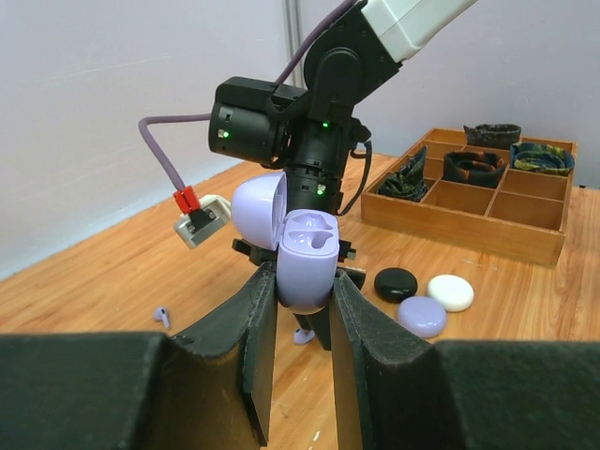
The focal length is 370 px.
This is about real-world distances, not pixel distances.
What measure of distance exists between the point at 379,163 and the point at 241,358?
73.3 cm

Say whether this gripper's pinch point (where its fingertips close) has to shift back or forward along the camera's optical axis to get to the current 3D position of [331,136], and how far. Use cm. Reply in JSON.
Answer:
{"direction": "forward", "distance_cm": 16.0}

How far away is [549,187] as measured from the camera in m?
0.542

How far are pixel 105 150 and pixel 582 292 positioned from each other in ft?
2.325

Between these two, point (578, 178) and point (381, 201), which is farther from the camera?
point (578, 178)

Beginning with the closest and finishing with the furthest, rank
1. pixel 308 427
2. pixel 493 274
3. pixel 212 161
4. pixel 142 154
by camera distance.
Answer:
pixel 308 427
pixel 493 274
pixel 142 154
pixel 212 161

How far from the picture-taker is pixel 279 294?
123 mm

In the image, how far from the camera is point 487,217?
0.461 m

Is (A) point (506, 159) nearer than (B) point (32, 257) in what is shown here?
No

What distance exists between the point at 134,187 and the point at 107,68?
0.660 feet

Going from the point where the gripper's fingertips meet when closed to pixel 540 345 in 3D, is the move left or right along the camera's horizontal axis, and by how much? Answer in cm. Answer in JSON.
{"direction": "right", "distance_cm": 2.3}

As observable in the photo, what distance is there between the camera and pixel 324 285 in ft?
0.396

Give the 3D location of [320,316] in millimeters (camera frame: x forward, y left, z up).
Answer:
(325, -13, -78)

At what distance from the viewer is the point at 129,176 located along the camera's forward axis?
65.8 centimetres

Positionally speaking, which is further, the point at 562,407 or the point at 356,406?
the point at 356,406

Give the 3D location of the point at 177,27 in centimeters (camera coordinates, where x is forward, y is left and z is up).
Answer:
(65.6, 23.2, 36.3)

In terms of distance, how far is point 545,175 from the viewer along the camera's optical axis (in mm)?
545

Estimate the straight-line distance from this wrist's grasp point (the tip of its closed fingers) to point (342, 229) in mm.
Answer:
412

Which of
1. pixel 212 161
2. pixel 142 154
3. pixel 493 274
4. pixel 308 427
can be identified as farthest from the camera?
pixel 212 161

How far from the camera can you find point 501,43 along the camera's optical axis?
657mm

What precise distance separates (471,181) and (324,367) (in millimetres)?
359

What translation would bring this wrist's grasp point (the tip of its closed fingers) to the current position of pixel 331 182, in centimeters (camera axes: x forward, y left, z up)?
(17.2, -2.3, 5.9)

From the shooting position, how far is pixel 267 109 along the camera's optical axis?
0.996 feet

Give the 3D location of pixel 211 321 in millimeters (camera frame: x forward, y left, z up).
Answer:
(87, 23, -22)

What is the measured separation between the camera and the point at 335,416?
306mm

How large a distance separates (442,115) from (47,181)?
0.742 metres

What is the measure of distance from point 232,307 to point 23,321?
0.475 metres
